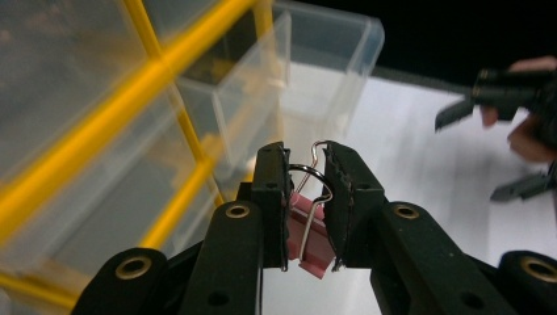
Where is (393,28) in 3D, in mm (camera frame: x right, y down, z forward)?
(448, -506, 1106)

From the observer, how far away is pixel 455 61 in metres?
1.114

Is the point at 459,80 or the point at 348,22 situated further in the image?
the point at 459,80

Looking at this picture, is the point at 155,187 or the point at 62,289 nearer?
the point at 62,289

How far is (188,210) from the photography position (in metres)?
0.224

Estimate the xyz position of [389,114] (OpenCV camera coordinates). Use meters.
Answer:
(0.167, -0.065, 0.429)

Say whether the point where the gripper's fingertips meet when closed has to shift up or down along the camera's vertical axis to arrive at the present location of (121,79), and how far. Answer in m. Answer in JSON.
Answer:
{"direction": "up", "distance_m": 0.048}

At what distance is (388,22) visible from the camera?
1096 millimetres

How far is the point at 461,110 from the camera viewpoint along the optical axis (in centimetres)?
28.2

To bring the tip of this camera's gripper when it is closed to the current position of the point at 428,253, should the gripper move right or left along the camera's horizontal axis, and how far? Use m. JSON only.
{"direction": "right", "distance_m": 0.021}

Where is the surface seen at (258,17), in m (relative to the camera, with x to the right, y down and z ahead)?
(-0.018, -0.122, 0.247)

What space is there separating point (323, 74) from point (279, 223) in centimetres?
45.2

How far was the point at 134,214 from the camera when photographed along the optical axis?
180 mm

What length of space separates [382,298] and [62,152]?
13.7 cm

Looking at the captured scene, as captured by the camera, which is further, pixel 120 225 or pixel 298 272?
pixel 298 272

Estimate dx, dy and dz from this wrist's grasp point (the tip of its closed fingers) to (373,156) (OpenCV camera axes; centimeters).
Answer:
(11.8, -0.9, 26.9)

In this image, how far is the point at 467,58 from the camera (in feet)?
3.577

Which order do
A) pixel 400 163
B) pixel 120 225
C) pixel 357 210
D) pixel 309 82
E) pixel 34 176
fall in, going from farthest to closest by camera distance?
pixel 309 82 > pixel 400 163 > pixel 120 225 > pixel 34 176 > pixel 357 210

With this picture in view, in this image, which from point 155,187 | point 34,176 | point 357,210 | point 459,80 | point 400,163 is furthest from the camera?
point 459,80

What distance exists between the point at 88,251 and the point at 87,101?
0.268 ft

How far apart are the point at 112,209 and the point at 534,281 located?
180mm

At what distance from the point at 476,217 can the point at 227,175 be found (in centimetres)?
28.5

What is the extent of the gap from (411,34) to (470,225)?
1.000 m

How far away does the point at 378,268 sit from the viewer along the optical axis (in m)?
0.076

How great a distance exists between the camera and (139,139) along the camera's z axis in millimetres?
157

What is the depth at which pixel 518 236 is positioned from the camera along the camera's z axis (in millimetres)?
309

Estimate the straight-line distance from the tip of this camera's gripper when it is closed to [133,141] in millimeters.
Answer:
99
